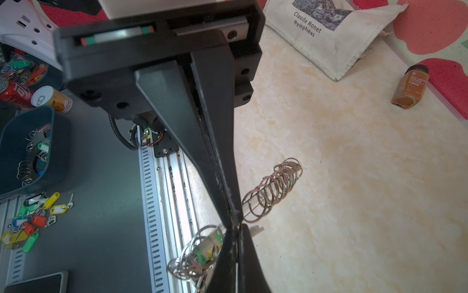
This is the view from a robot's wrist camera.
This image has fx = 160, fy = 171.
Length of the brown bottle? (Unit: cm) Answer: 11.6
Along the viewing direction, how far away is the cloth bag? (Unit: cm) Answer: 46.3
